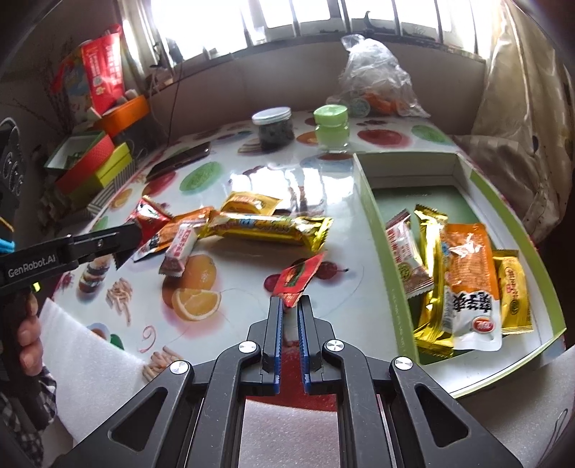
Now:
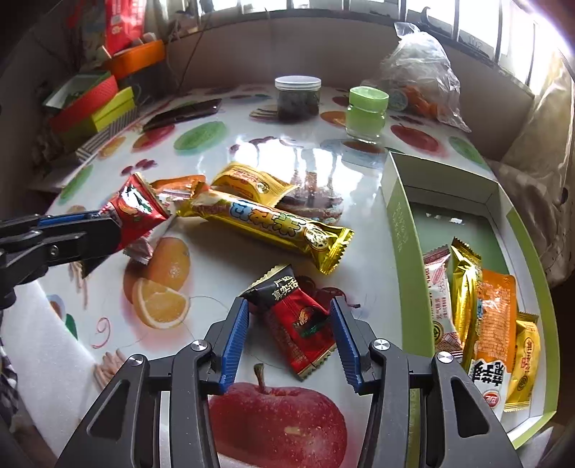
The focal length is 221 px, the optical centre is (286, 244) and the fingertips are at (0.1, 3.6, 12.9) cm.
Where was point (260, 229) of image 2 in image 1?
[263, 232]
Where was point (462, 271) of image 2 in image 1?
[424, 226]
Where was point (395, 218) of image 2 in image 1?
[365, 202]
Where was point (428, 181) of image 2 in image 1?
[391, 169]
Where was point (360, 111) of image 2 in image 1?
[326, 128]
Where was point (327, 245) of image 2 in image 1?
[314, 231]
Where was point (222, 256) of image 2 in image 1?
[239, 258]
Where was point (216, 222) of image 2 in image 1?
[230, 236]
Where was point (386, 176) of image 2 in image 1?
[356, 174]
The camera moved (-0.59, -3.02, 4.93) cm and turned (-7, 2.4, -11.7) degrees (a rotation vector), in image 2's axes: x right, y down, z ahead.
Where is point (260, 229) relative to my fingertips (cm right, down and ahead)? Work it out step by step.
Match in image 1: (263, 232)
Lens distortion: small
Without the rotation = (263, 232) rotated by (7, -2.4, 11.7) degrees = (259, 199)
Disparity in y = 199 - 229 = -30 px
Pixels from centre = 199 - 244 = -45 px
Depth = (focal length · move down - pixels from centre · move ahead) / disparity = (221 · (-3.02) - (-45) · 4.93) / (-30) = (-667.42 - (-221.85)) / (-30) = -445.57 / (-30) = 14.9 cm
Right of the camera = (x - centre x) · depth / focal length = (260 - 286) · 14.9 / 221 = -1.8 cm
Down from the camera = (y - centre y) · depth / focal length = (229 - 244) · 14.9 / 221 = -1.0 cm
Offset = (right, down, depth) - fingertips = (-1.8, -1.0, 14.9) - (0.1, 3.6, 12.9) = (-1.9, -4.6, 2.0) cm
Would closing now pinch that exact spot? no
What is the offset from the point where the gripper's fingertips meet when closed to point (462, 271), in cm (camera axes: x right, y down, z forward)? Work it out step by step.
Match in image 1: (424, 226)
Lens distortion: too large to triangulate
Depth ≈ 11.5 cm
Right of the camera ≈ 12.0 cm
Down from the camera ≈ 1.8 cm
Offset = (right, down, depth) - fingertips = (12.0, 1.8, 11.5) - (0.1, 3.6, 12.9) = (11.9, -1.8, -1.4) cm
Would closing now pinch that exact spot? no
